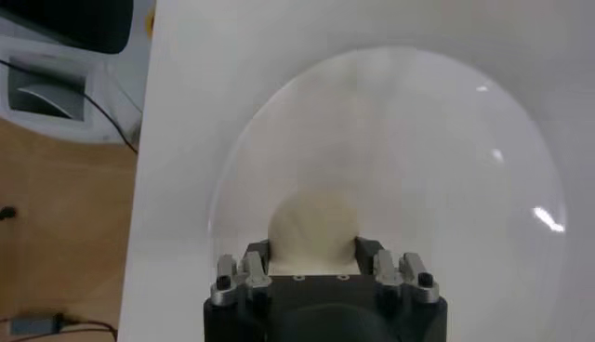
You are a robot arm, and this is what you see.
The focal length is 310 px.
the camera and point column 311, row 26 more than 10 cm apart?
Yes
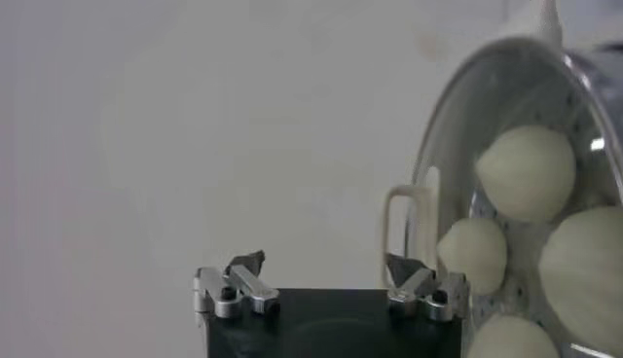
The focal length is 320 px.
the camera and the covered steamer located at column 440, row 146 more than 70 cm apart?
No
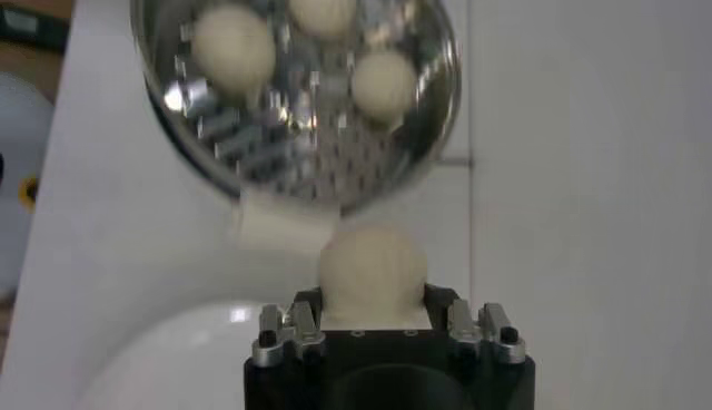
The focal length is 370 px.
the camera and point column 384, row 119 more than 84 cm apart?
No
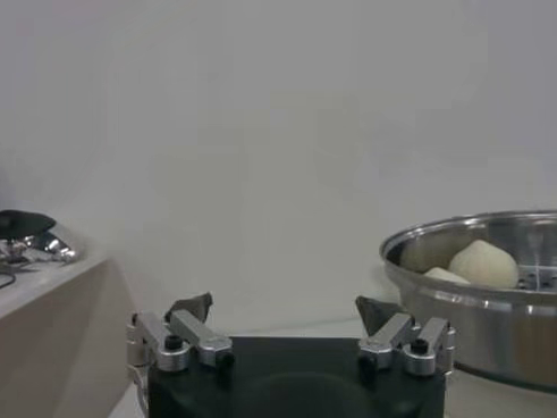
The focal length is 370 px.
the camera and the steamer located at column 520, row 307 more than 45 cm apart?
No
